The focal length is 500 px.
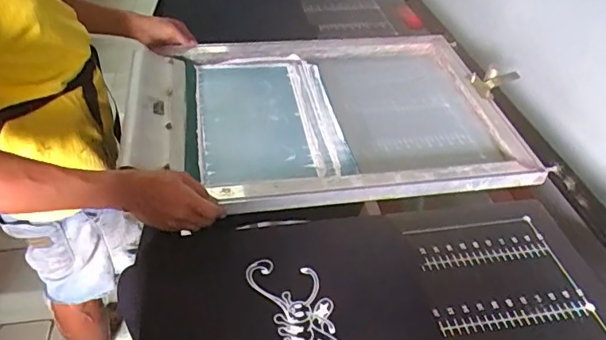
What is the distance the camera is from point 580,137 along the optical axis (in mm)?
872

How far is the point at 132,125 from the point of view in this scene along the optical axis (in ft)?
2.826

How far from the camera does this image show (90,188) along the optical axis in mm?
652

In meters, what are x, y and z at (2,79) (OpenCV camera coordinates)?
(-0.432, -0.131, 0.725)

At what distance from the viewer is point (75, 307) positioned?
1178 millimetres

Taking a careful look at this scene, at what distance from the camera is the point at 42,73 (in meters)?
0.783

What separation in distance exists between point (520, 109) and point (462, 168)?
0.237 m

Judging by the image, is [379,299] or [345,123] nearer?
[379,299]

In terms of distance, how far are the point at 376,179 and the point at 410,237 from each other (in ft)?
0.368

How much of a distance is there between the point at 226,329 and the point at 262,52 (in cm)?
68.8

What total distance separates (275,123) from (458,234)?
0.396 metres

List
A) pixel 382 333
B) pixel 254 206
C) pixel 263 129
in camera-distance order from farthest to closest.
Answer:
pixel 263 129 > pixel 254 206 > pixel 382 333

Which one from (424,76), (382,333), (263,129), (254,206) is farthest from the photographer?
(424,76)

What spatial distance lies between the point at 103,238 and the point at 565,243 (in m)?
0.843

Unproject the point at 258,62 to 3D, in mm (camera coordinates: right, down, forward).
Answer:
(-99, -237, 1108)

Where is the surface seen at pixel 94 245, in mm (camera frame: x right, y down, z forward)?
(-419, 151, 1012)

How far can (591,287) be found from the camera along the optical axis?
0.695 metres

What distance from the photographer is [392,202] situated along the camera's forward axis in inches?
31.30

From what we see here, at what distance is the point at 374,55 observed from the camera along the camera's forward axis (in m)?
1.115

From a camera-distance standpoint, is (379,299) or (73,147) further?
(73,147)

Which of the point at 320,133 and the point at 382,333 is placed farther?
the point at 320,133

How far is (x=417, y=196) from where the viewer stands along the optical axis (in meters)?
0.789

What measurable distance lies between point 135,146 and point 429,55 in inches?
25.72
